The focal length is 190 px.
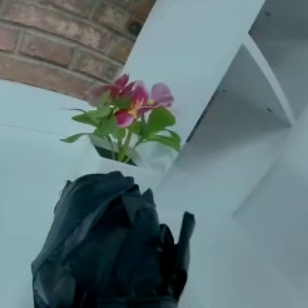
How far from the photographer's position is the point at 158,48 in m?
0.331

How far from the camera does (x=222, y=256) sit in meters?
0.291

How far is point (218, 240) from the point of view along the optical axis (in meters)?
0.327

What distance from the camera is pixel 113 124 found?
0.193m

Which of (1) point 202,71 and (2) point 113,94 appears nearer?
(2) point 113,94

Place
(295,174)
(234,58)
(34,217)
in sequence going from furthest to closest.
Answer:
(295,174) > (234,58) > (34,217)

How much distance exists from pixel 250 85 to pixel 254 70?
0.252 ft

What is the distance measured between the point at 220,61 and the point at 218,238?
29.3 centimetres

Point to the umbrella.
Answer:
(110, 259)

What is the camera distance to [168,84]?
0.291 metres

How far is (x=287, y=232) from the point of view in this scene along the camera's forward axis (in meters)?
0.461

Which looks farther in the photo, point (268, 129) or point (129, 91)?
point (268, 129)

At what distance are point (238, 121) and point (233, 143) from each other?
0.056m

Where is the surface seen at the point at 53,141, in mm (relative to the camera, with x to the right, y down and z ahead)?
(-182, -30, 327)

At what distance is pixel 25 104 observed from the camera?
1.072 ft

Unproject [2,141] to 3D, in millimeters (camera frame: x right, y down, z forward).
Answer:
(-234, -34, 254)

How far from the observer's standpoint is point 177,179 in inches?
18.00

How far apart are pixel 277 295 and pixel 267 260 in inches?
5.12
